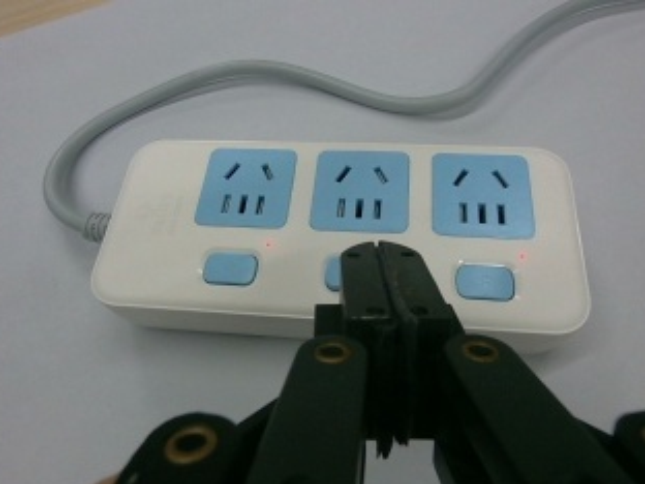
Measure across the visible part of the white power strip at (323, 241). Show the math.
Physical size: about 16.5 cm
Endpoints: (103, 235), (582, 250)
Apparent size = sqrt((582 - 103)^2 + (250 - 235)^2) = 479 px
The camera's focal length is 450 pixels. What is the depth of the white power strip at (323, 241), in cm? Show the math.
Distance from the camera = focal length * physical size / apparent size = 450 * 16.5 / 479 = 15.5 cm
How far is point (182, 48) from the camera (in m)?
0.245
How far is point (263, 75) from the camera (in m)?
0.230
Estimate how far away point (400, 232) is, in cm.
15.2
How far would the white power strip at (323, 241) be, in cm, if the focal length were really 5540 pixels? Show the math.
Distance from the camera = focal length * physical size / apparent size = 5540 * 16.5 / 479 = 190.8 cm
